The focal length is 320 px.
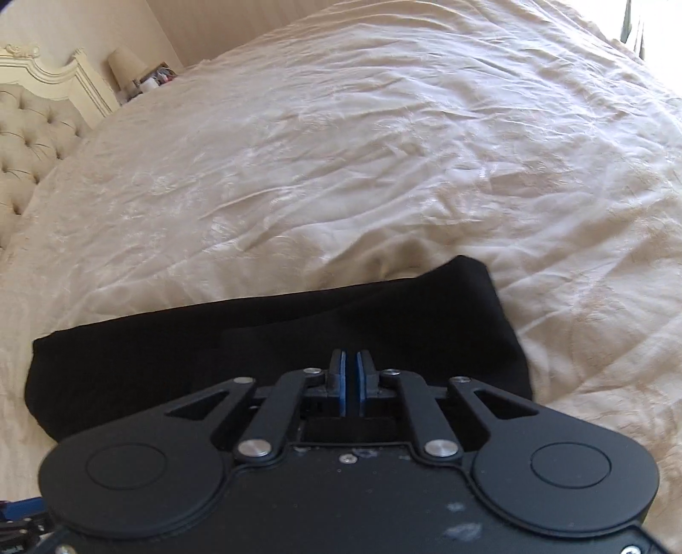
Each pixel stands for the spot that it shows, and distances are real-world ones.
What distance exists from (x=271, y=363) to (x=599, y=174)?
32.7 cm

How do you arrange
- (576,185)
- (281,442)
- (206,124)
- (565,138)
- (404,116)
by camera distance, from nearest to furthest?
(281,442) < (576,185) < (565,138) < (404,116) < (206,124)

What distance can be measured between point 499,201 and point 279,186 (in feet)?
0.711

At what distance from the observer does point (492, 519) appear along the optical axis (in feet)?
0.119

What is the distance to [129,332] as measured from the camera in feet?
0.869

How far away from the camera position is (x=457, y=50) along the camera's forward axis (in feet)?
1.419

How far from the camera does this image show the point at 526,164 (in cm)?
24.6

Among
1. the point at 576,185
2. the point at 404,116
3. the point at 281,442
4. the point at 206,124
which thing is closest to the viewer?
the point at 281,442

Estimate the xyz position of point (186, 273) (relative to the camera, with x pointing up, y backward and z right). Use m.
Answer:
(0.008, -0.289, -0.165)

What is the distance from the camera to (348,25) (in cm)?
68.8

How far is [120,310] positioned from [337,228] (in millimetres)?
272

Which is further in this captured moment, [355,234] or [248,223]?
[248,223]

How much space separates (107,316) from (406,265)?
1.152 feet

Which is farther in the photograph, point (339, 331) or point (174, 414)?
point (339, 331)

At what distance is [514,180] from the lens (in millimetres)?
241

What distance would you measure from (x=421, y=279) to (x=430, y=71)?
37.6cm

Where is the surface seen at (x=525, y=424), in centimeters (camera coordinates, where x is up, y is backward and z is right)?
(-3.2, -5.9, 4.0)

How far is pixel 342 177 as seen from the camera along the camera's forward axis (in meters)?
0.301

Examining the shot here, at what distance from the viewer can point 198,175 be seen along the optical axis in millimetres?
406

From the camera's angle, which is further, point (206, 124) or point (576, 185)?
point (206, 124)

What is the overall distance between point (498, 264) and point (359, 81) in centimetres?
38.5

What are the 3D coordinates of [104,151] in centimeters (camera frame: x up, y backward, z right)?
(39.3, -68.9, -74.7)

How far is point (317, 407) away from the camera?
0.094 m
